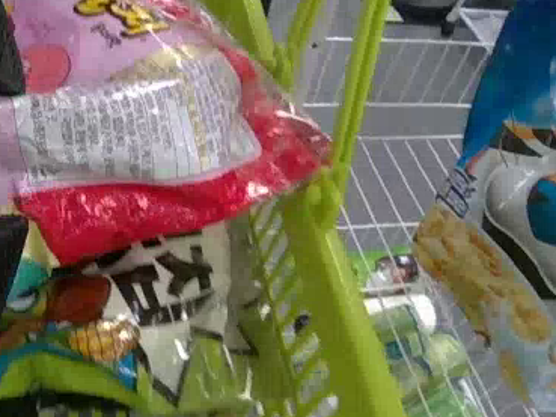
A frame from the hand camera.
Find the distance between the spot at pixel (496, 191) and the camera. Answer: 0.424 metres.
Kindly provide the distance between the spot at pixel (449, 396) and the basket located at (353, 354). Answer: 0.485 metres.
What is the true 3D distance from the spot at pixel (496, 191) to the spot at pixel (377, 306)? Answer: 0.335 metres.
